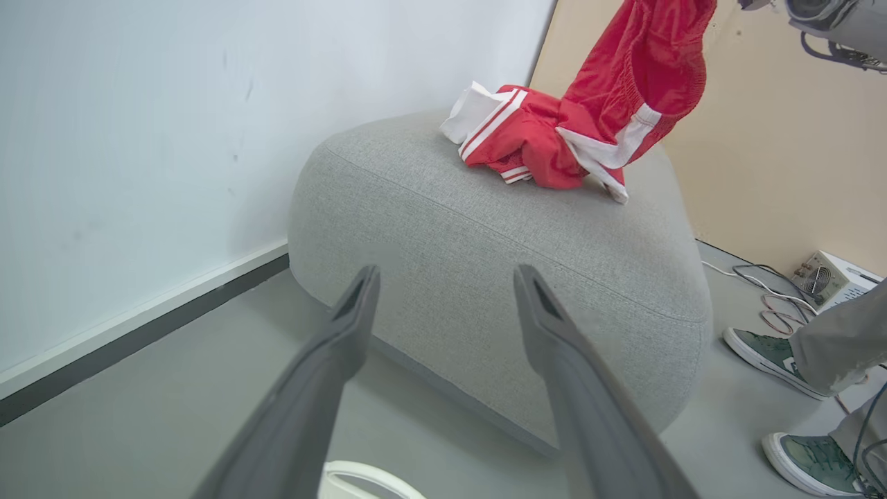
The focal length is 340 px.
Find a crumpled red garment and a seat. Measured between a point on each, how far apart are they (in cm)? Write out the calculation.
Crumpled red garment: pixel (513, 135), depth ≈ 36.7 cm
Seat: pixel (485, 243), depth ≈ 36.2 cm
Gap in the image plane ≈ 12.3 cm
Depth gap = 36.7 - 36.2 = 0.5 cm
Distance = √(gap in the image plane² + depth gap²) = √(12.3² + 0.5²) = 12.3 cm
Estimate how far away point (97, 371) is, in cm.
41.4
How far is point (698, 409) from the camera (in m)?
0.660
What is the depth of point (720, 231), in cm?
130.6
